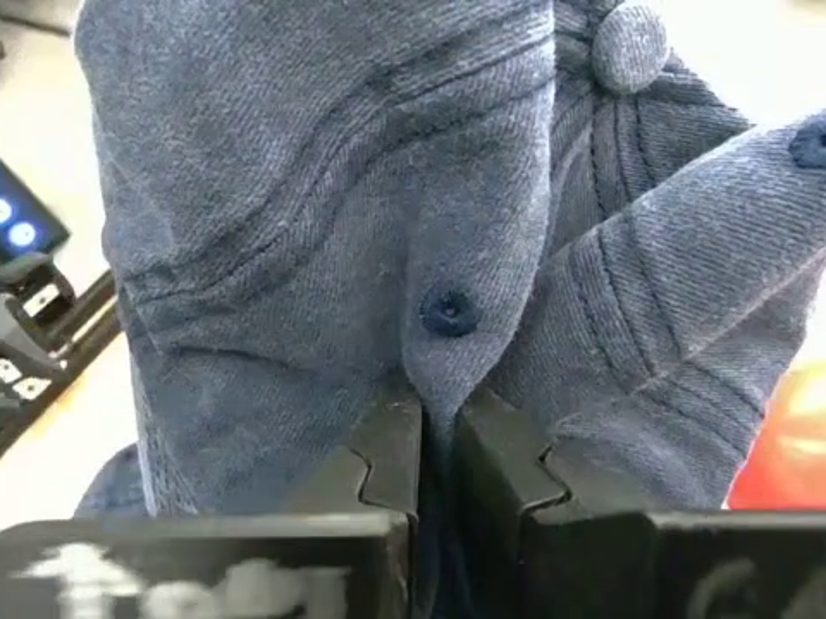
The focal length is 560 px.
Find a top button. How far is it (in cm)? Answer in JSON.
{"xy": [628, 40], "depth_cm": 11.2}
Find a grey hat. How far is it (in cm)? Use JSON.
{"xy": [443, 188], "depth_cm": 10.4}
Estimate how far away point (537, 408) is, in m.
0.112
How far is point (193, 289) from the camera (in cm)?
11.4
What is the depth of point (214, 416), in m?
0.122
